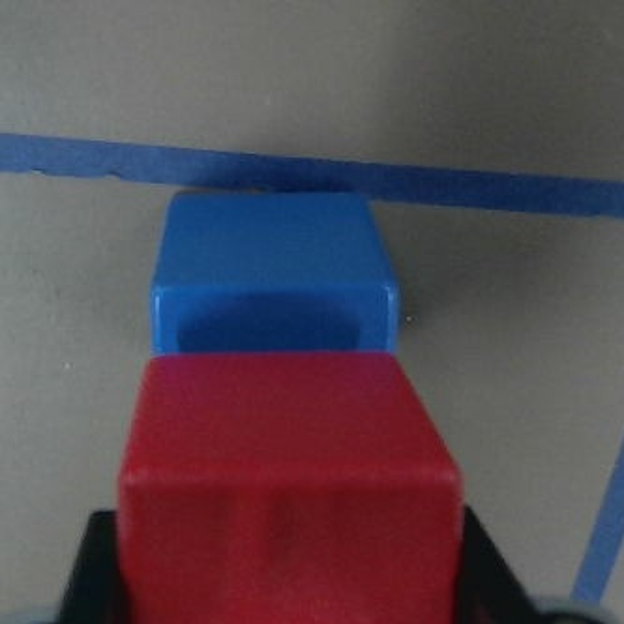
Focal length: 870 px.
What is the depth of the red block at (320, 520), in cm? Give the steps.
Physical size ~ 5.0 cm
Opposite edges: (118, 520), (460, 520)
Apparent size = 460 - 118 = 342 px
Distance = focal length * physical size / apparent size = 870 * 5.0 / 342 = 12.7 cm
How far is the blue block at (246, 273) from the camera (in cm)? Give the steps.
Physical size ~ 4.8 cm
Opposite edges: (154, 273), (392, 273)
Apparent size = 392 - 154 = 238 px
Distance = focal length * physical size / apparent size = 870 * 4.8 / 238 = 17.5 cm
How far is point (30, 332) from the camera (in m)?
0.23
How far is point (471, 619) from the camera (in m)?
0.13
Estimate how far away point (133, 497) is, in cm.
12.8
